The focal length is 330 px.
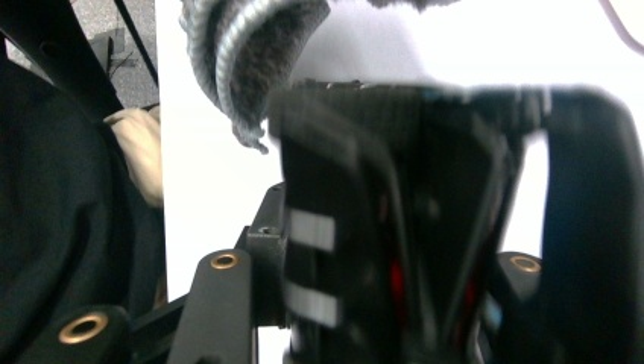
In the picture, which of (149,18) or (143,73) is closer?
(143,73)

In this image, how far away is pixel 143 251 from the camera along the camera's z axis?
9.98 inches

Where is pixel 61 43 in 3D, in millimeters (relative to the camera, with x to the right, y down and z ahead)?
(-314, -168, 396)

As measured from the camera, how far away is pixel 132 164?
0.31 meters

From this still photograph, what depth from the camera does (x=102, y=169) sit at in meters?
0.26

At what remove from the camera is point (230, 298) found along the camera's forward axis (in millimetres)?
61

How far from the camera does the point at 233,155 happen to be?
0.19 metres

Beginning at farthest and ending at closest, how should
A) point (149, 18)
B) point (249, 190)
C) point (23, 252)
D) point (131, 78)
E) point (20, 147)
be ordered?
point (149, 18) > point (131, 78) > point (20, 147) > point (23, 252) > point (249, 190)

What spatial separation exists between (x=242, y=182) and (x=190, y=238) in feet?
0.13

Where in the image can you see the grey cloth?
[243,46]

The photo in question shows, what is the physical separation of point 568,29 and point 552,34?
1.1 cm

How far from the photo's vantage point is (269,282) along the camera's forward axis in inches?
3.11

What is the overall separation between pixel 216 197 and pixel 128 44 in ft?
4.56

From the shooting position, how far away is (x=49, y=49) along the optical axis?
1.296 ft

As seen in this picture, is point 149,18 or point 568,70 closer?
point 568,70

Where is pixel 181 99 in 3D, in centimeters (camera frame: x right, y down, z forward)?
(-9.1, -5.4, 21.4)

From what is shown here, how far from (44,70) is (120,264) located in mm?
346

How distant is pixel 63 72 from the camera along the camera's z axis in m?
0.42
